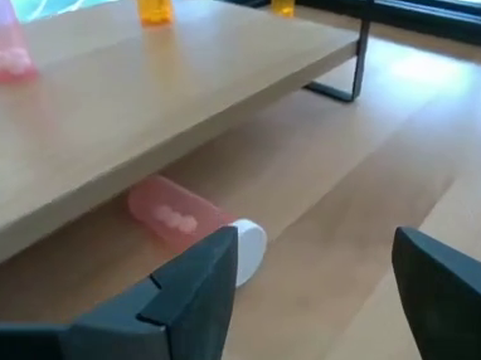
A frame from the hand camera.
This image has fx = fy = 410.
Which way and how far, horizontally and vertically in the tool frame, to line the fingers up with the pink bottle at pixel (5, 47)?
Go 149 millimeters to the left and 49 millimeters up.

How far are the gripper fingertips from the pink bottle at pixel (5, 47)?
197 millimeters away.

